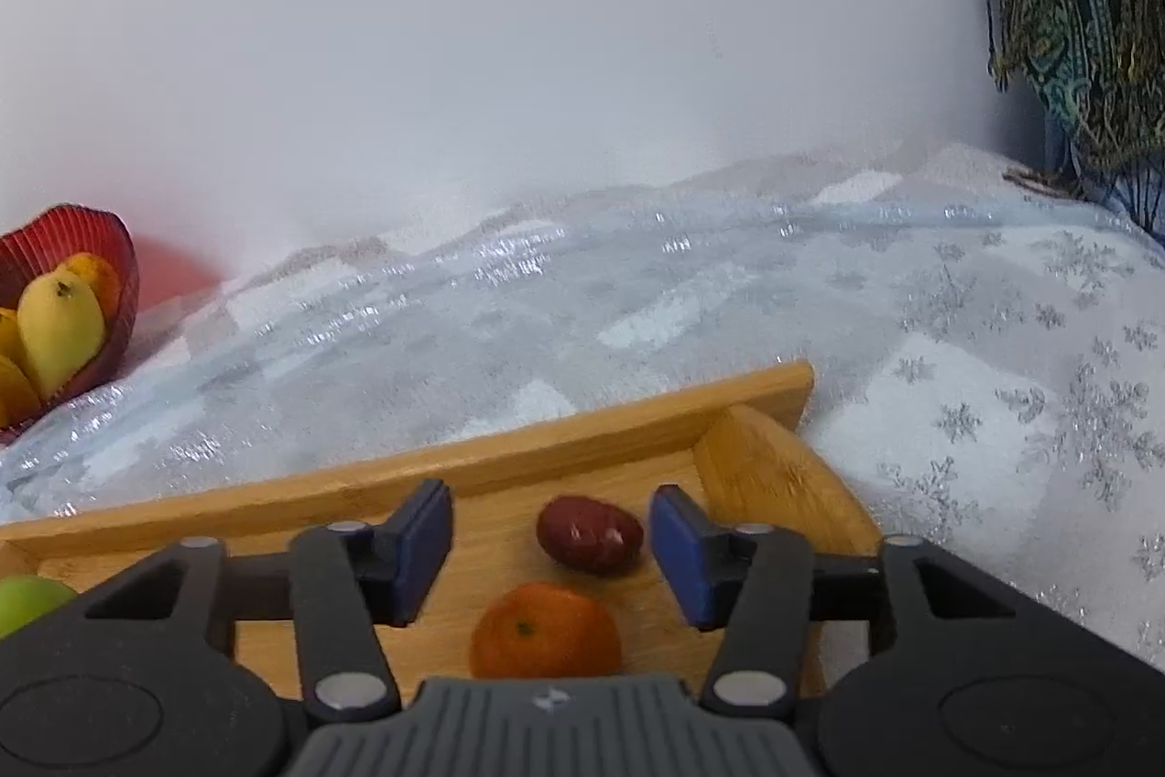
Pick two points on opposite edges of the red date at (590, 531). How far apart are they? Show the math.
Real size ≈ 2.1 cm
Endpoints: (580, 572), (598, 499)
Size in pixels = √((598 − 580)² + (572 − 499)²) = 75 px
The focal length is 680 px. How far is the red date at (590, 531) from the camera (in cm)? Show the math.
Depth = focal length × real size ÷ size in pixels = 680 × 2.1 ÷ 75 = 19.0 cm
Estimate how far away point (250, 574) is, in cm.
8.3
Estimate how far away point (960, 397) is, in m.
0.217
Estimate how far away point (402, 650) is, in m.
0.179
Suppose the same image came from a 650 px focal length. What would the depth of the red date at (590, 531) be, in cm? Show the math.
Depth = focal length × real size ÷ size in pixels = 650 × 2.1 ÷ 75 = 18.2 cm
